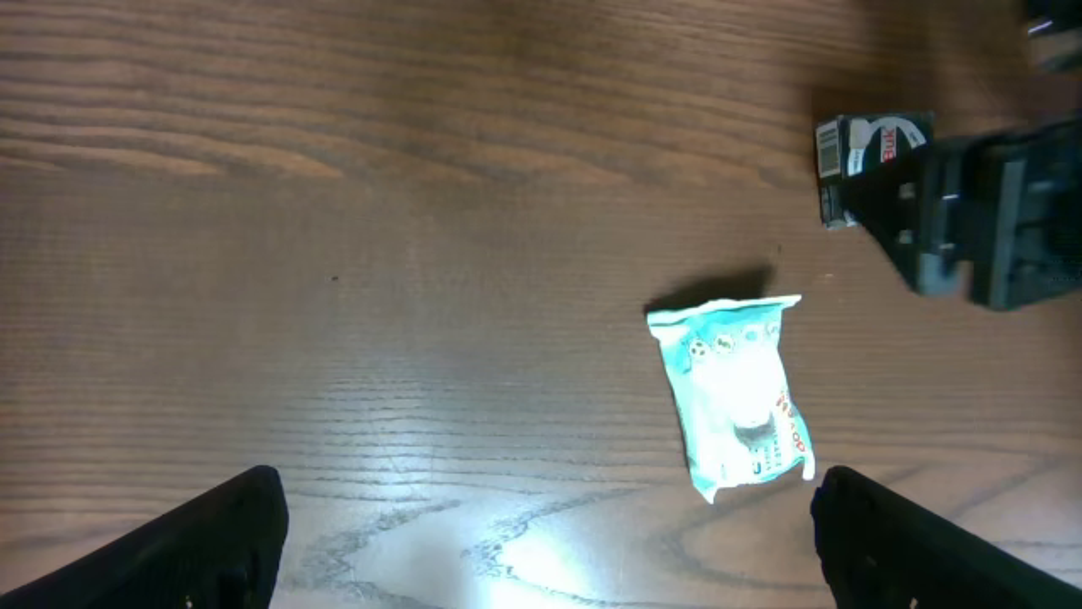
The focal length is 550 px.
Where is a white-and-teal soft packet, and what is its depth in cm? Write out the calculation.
Position in the image: (746, 430)
Edge pixels: (721, 299), (755, 482)
Apparent size = sqrt((755 - 721)^2 + (482 - 299)^2) = 186 px
True size: about 10.9 cm
Distance = focal length * true size / apparent size = 550 * 10.9 / 186 = 32.2 cm
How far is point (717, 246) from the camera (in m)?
0.332
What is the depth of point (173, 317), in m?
0.287
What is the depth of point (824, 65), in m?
0.337
